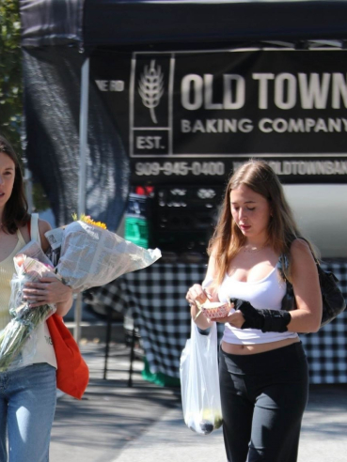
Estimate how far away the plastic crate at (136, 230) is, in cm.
2125.0
